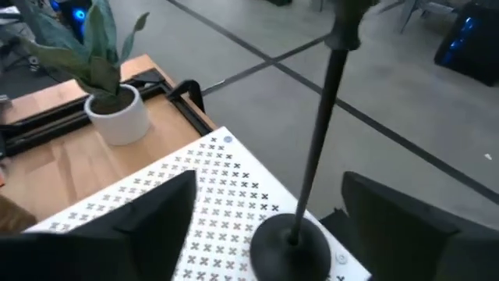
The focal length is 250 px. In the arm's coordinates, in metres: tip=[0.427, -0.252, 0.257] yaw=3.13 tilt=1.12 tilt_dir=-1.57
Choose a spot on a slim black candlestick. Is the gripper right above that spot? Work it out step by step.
Slim black candlestick: pixel (290, 252)
Spot straight below the gripper: (266, 271)
Error right in the picture: about 0.020 m
Error up in the picture: about 0.011 m
Picture right, in the arm's axes = (cos(yaw), sin(yaw)) = (cos(3.13), sin(3.13)) = (-1.000, 0.012)
Picture up, in the arm's axes = (-sin(yaw), cos(yaw)) = (-0.012, -1.000)
Move = error right * picture right + error up * picture up = 0.020 * (-1.000, 0.012) + 0.011 * (-0.012, -1.000) = (-0.020, -0.011) m
Target = tip + move = (0.427, -0.252) + (-0.020, -0.011) = (0.407, -0.263) m
Length of the move = sqrt((-0.020)^2 + (-0.011)^2) = 0.023 m
Lined up (within 0.02 m)? 0.023 >= 0.02, so no
